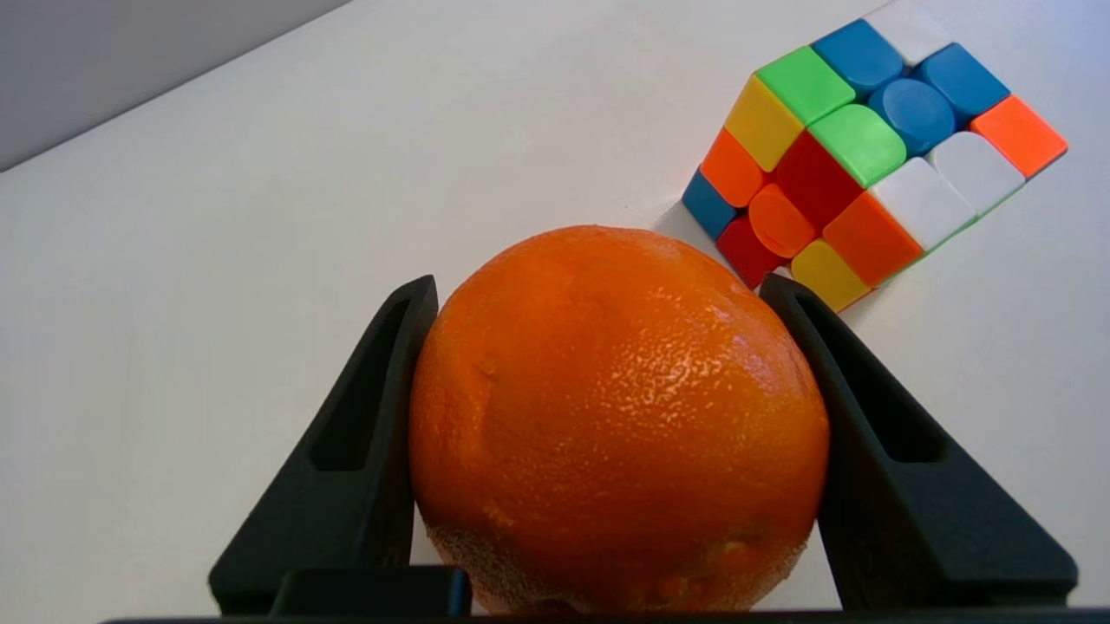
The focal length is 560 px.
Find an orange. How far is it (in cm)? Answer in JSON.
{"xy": [618, 427], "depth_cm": 7.0}
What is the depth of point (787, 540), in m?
0.077
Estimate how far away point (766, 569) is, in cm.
7.6
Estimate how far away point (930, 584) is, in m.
0.064
